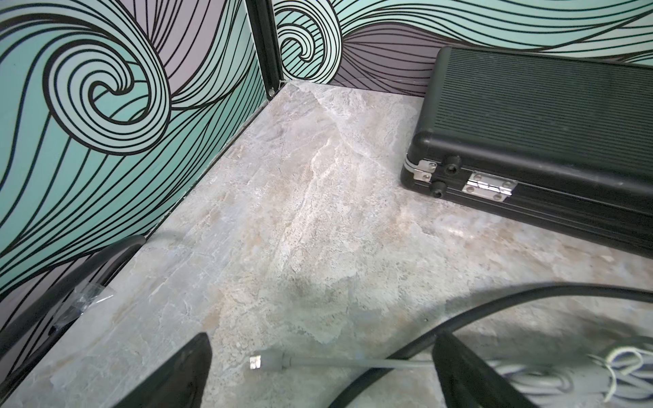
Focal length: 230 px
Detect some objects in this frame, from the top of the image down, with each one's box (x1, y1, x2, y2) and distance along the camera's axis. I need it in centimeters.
- black hard case: [401, 47, 653, 257], 18.5 cm
- thick black cable: [329, 283, 653, 408], 15.6 cm

